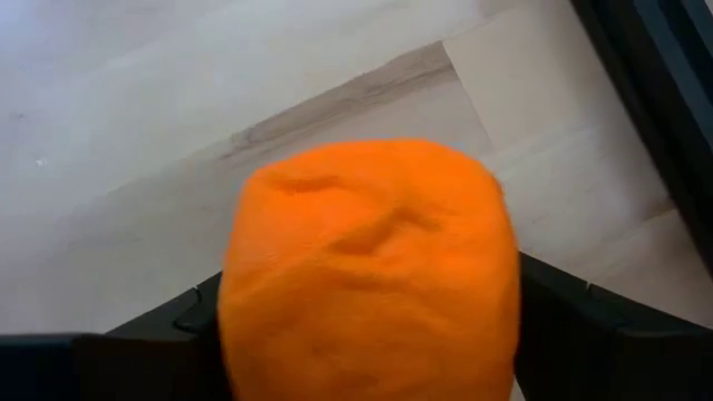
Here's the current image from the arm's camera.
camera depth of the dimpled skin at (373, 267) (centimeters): 7
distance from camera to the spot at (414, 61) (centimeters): 13
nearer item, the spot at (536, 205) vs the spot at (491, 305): spot at (491, 305)
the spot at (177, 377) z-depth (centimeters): 5
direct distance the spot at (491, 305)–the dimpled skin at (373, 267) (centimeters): 2
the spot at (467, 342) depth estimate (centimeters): 6
